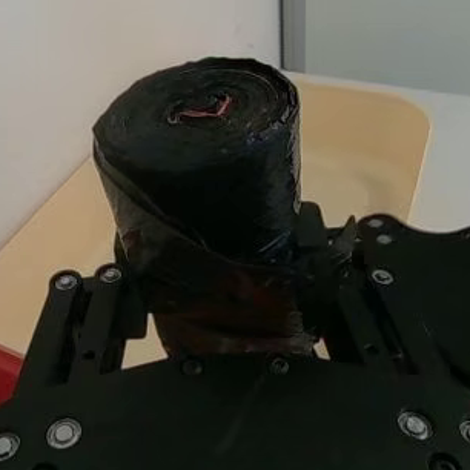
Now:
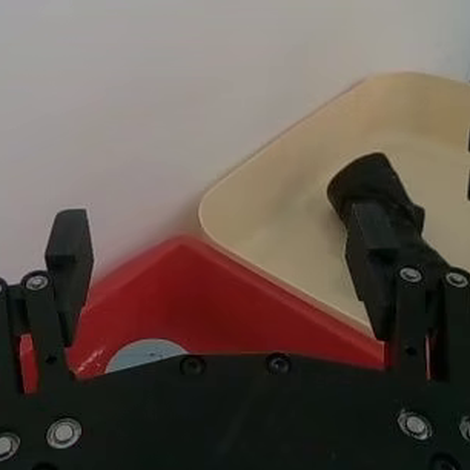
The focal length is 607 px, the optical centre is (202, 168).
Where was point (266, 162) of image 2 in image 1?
[55, 213]
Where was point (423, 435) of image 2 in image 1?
on the gripper
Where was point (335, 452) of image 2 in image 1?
on the gripper
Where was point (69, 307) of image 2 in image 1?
on the gripper
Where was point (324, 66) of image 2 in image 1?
[105, 89]
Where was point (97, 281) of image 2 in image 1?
out of view
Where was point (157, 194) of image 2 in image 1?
out of view
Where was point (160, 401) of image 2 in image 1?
on the gripper
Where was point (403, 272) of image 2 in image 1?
on the gripper
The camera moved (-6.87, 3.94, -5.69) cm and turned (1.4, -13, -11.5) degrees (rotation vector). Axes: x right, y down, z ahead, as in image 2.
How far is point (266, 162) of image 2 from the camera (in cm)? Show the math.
Match in image 1: (55, 213)
Lens distortion: small
With the camera's turn undone = (55, 213) rotated by (-1.4, 13, 11.5) degrees = (187, 211)
Shift in x = 187 - 266 = -79 px
Pixels from centre = 187 - 202 = -15 px
Depth = (focal length * move right - pixels from centre * move ahead) / shift = (607 * (-6.87) - (-15) * (-5.69)) / (-79) = (-4170.09 - 85.35) / (-79) = -4255.44 / (-79) = 53.9 cm
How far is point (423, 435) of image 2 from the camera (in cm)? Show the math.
Match in image 1: it moves with the camera, so can't triangulate
Depth ~ 10.3 cm
